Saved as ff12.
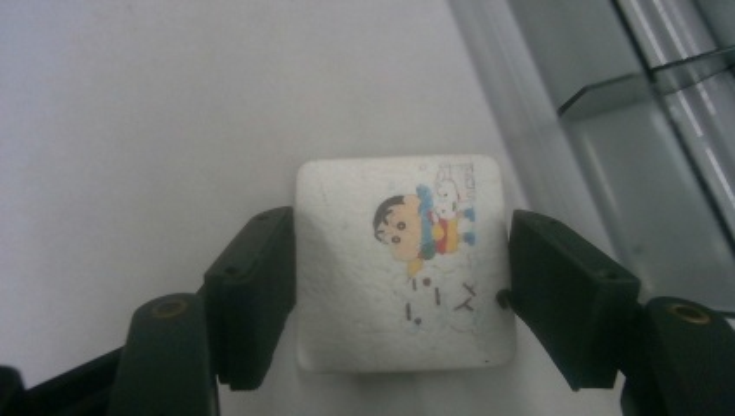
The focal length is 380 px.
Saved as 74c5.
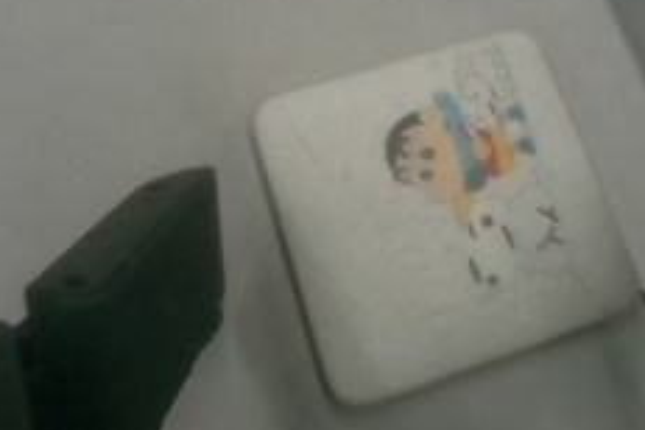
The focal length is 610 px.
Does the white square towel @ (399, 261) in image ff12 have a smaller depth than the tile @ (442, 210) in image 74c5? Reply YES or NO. YES
